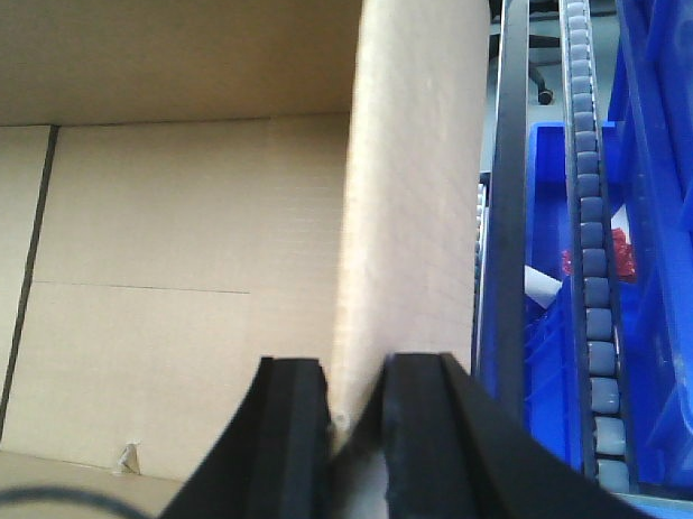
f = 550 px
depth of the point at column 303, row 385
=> 98 millimeters
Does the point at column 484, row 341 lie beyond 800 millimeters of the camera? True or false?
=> false
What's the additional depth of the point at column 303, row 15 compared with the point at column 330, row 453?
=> 155 millimeters
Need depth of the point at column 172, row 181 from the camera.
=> 394 millimeters
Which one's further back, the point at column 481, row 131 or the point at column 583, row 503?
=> the point at column 481, row 131
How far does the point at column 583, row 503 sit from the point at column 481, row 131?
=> 180 millimeters
